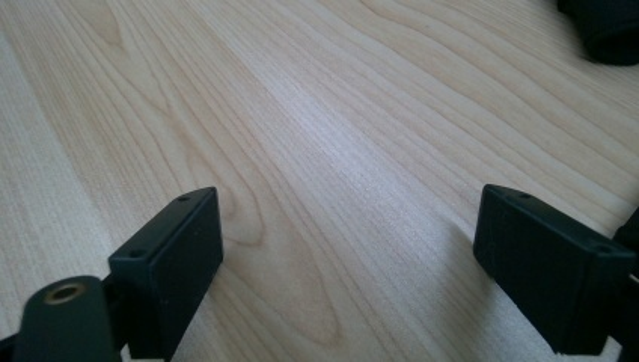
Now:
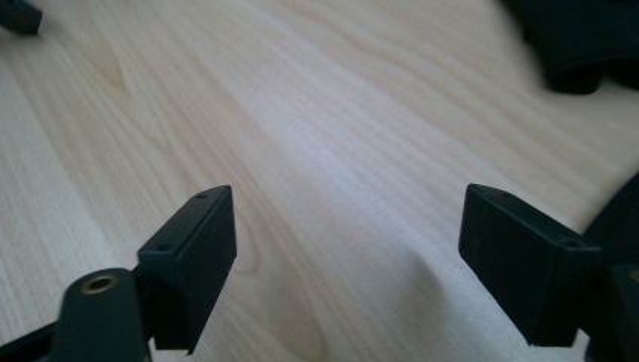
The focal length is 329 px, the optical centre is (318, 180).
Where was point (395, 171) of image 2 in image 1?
[418, 140]
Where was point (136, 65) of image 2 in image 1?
[136, 26]
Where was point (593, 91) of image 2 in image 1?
[636, 62]
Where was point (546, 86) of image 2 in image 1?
[583, 57]
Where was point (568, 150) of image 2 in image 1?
[612, 122]
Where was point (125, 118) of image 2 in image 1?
[122, 78]
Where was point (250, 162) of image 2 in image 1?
[257, 126]
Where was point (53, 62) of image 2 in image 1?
[46, 20]
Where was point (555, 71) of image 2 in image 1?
[597, 37]
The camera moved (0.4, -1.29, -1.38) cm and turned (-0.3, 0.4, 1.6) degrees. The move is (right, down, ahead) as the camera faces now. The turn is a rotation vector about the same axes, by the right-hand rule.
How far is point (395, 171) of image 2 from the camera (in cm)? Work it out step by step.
Same point in image 1: (418, 140)
Lens distortion: small
Without the rotation = (418, 140) rotated by (0.3, -0.4, -1.6) degrees = (414, 136)
Parallax in y = 136 - 171 = -35 px
Pixels from centre = 136 - 180 = -44 px
Depth = (focal length * move down - pixels from centre * move ahead) / parallax = (329 * (-1.29) - (-44) * (-1.38)) / (-35) = (-424.41 - 60.72) / (-35) = -485.13 / (-35) = 13.9 cm
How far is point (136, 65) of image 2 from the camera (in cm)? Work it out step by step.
Same point in image 1: (136, 26)
Lens distortion: small
Without the rotation = (136, 26) rotated by (0.3, -0.4, -1.6) degrees = (128, 28)
Parallax in y = 28 - 65 = -37 px
Pixels from centre = 28 - 180 = -152 px
Depth = (focal length * move down - pixels from centre * move ahead) / parallax = (329 * (-1.29) - (-152) * (-1.38)) / (-37) = (-424.41 - 209.76) / (-37) = -634.17 / (-37) = 17.1 cm
